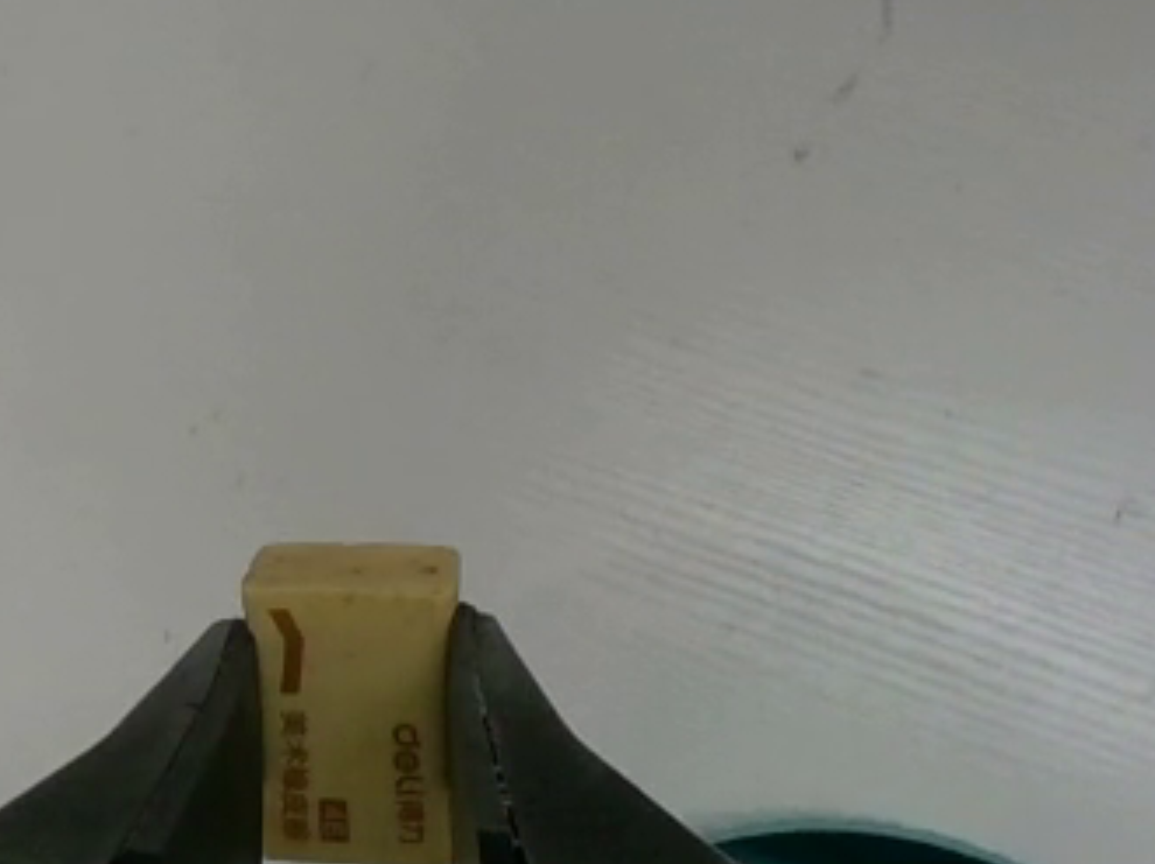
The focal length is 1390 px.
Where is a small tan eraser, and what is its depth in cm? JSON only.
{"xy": [344, 617], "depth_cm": 13.8}
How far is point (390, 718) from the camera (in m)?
0.139
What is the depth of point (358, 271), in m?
0.366
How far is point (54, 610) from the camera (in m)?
0.362
